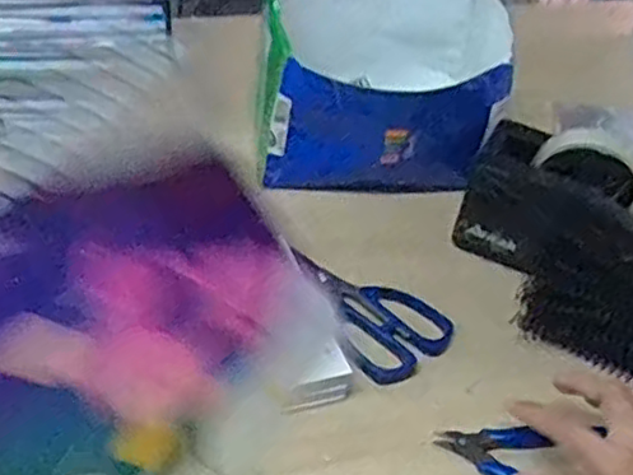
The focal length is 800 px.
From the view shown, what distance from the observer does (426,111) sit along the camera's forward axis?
69.3 cm

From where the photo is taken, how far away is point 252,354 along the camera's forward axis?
26.7 cm

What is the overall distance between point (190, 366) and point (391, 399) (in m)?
0.36

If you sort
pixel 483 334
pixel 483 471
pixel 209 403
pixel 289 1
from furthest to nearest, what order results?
pixel 289 1 > pixel 483 334 > pixel 483 471 > pixel 209 403

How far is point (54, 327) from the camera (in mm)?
212

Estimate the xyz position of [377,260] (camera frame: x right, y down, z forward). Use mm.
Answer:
(51, 20, 690)

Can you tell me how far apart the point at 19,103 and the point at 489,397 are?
0.47 m

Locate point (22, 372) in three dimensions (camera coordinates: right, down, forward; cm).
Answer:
(-7.9, 3.6, 20.9)

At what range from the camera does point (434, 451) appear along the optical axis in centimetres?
56.1

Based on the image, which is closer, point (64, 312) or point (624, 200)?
point (64, 312)

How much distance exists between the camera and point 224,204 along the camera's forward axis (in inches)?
9.89

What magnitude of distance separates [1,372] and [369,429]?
0.39 m

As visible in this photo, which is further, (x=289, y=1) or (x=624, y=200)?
(x=289, y=1)

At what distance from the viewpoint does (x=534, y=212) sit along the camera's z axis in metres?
0.68

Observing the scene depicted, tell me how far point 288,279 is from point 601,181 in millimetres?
457

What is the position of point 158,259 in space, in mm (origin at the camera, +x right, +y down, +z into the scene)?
(-47, 6, 235)

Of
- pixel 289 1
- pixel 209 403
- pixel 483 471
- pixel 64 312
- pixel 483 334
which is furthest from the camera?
pixel 289 1

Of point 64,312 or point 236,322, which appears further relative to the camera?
point 236,322

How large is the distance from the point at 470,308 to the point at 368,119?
0.18 metres

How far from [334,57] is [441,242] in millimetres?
277

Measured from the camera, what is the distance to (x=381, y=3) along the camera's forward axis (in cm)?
85.5

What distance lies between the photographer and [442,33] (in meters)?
0.87

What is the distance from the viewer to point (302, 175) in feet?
2.40
